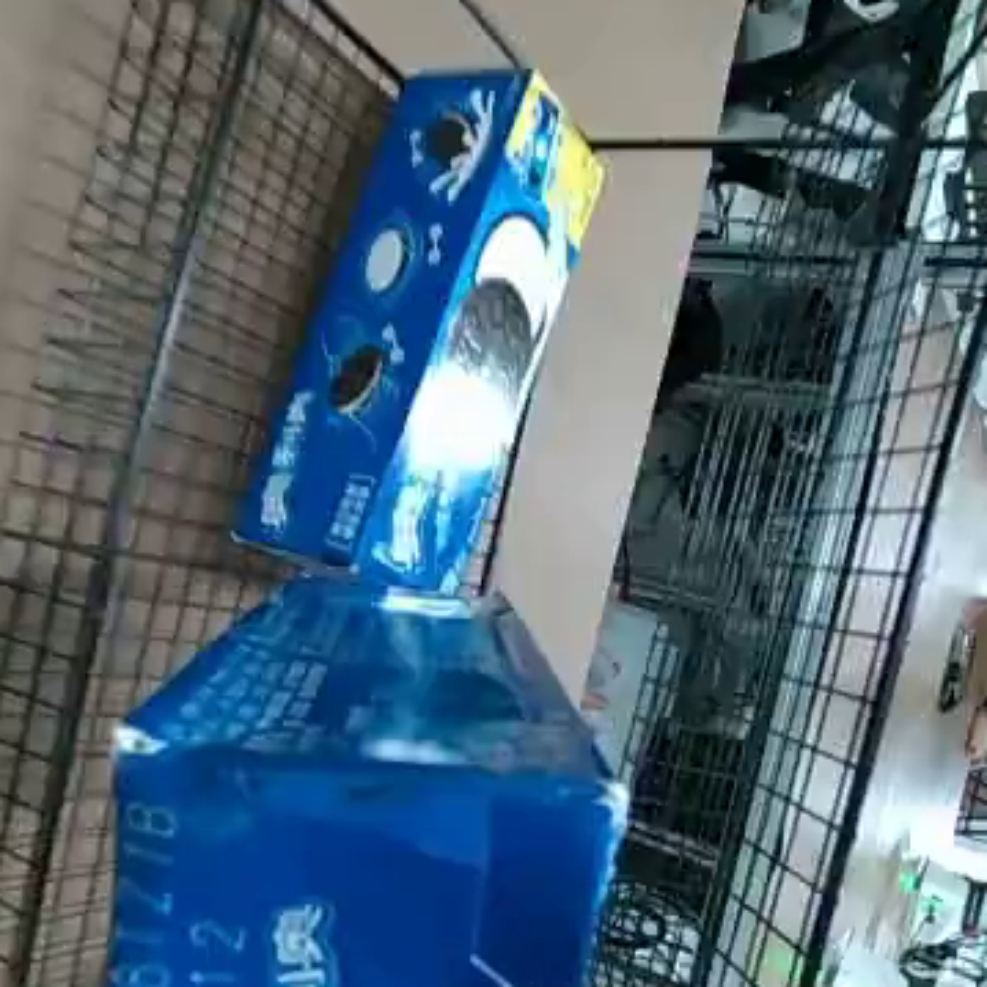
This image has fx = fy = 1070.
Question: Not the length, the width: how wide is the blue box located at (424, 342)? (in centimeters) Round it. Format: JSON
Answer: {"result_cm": 8}

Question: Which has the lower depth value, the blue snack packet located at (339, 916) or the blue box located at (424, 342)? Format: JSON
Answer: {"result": "blue snack packet"}

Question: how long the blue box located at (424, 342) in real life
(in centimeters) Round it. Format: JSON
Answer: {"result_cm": 17}

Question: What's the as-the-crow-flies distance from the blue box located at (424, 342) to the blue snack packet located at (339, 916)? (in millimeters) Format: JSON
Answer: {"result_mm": 262}

